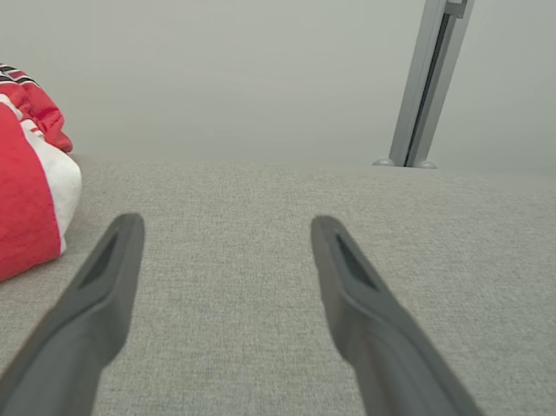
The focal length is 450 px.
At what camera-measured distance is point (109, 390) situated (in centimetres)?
19.8

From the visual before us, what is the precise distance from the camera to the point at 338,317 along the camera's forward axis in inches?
3.23

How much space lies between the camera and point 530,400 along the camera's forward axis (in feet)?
0.701

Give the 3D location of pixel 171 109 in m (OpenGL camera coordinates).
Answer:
(-0.169, 0.157, -0.693)

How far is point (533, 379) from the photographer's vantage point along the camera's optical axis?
0.736 ft

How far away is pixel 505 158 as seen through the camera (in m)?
0.763

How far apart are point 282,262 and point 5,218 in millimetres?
164

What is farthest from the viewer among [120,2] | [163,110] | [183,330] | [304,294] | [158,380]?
[163,110]

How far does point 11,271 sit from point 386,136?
60.7 centimetres

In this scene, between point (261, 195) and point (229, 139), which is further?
point (229, 139)

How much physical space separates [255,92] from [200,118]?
0.097 m

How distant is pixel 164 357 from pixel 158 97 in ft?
1.782

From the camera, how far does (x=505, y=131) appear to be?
737mm

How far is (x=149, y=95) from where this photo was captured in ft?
2.228

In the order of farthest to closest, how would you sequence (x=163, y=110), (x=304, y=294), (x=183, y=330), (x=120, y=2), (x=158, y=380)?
(x=163, y=110), (x=120, y=2), (x=304, y=294), (x=183, y=330), (x=158, y=380)

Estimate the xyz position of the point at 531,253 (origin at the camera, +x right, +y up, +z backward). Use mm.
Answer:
(173, -31, -317)

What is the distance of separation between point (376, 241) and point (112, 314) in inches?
10.01

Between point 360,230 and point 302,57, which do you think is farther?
point 302,57

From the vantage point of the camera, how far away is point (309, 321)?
9.54 inches

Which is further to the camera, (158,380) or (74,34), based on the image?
(74,34)

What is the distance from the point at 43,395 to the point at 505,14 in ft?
2.443

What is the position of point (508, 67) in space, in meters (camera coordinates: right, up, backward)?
(0.343, 0.210, -0.683)

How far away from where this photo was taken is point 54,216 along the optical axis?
0.252m
